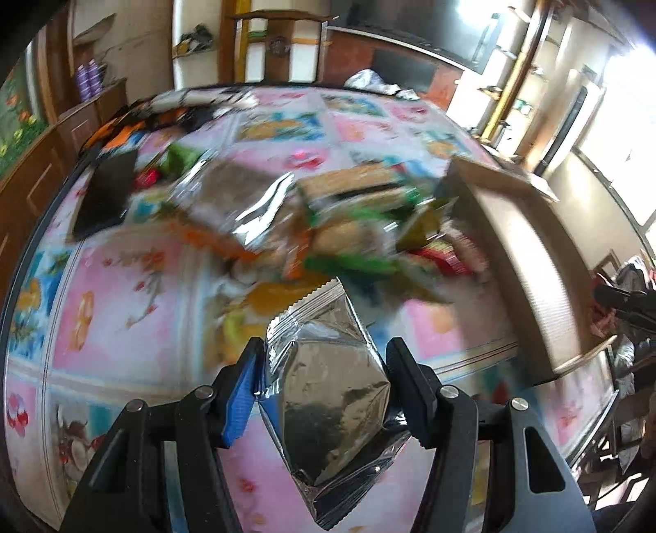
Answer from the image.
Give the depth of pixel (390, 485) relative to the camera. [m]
I'd say 0.114 m.
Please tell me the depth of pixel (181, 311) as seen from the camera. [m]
Approximately 0.156 m.
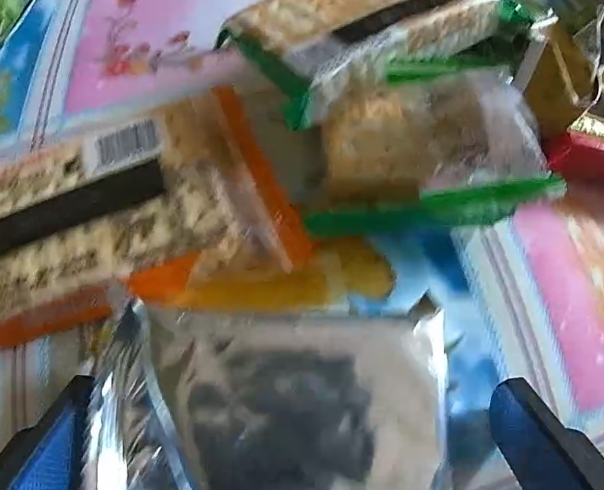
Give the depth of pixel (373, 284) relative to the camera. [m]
I'd say 0.128 m.
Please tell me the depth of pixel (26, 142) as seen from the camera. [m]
Approximately 0.152 m.
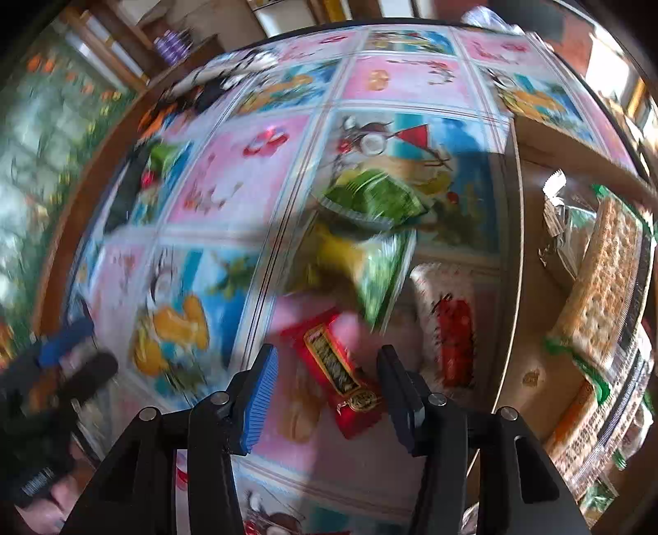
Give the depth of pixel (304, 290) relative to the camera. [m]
I'd say 0.143 m.
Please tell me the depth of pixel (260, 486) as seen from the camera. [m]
Approximately 0.118 m.
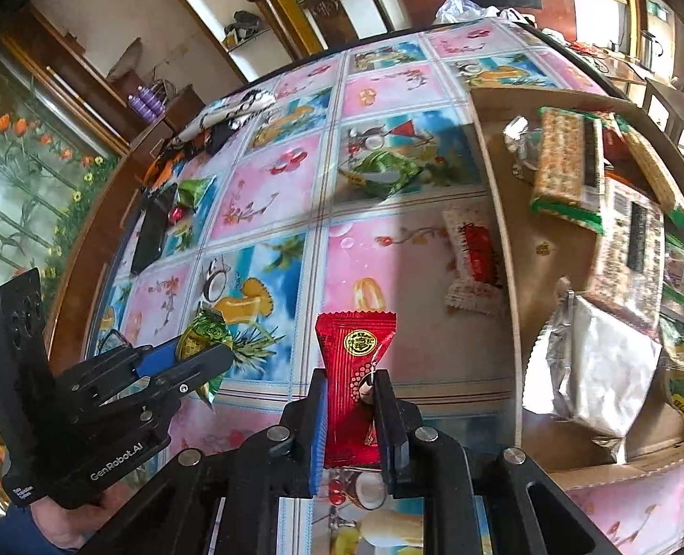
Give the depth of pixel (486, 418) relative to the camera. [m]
I'd say 0.133 m.
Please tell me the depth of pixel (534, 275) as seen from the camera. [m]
Approximately 0.155 m.
